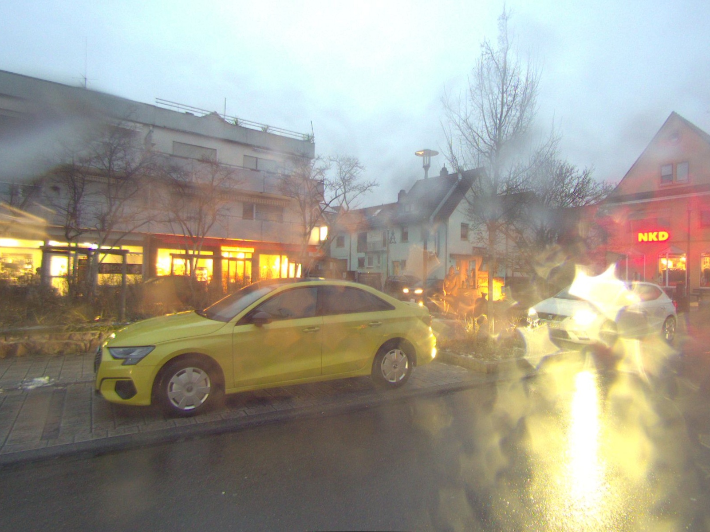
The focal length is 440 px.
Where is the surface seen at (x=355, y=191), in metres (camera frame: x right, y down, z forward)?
(0.01, -1.87, 11.46)

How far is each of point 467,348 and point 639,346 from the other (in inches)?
162

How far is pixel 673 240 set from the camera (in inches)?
1226

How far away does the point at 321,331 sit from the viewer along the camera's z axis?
17.7 feet

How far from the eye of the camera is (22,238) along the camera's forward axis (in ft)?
68.1

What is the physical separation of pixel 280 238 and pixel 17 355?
19.7 meters

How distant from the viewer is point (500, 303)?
1337cm

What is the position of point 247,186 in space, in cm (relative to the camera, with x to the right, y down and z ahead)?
(-627, -444, 2556)

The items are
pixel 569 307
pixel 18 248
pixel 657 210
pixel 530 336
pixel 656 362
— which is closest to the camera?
pixel 530 336

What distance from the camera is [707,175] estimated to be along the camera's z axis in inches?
1170

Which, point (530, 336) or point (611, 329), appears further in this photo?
point (611, 329)

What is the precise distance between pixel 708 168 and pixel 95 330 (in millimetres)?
36895

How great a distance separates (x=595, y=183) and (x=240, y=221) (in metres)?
18.1

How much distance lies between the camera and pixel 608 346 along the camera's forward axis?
361 inches

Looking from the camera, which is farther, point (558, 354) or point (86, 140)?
point (86, 140)

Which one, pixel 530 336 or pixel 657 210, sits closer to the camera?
pixel 530 336

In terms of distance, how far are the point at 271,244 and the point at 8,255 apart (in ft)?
48.0

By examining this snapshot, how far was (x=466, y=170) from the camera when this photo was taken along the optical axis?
837 centimetres

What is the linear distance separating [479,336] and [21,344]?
8.43 metres

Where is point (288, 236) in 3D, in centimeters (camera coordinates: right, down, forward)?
(-412, -176, 2701)

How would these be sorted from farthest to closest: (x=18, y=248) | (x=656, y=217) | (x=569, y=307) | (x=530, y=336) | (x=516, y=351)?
(x=656, y=217) > (x=18, y=248) > (x=569, y=307) > (x=530, y=336) > (x=516, y=351)

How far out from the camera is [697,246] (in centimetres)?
2990

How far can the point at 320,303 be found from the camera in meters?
5.53
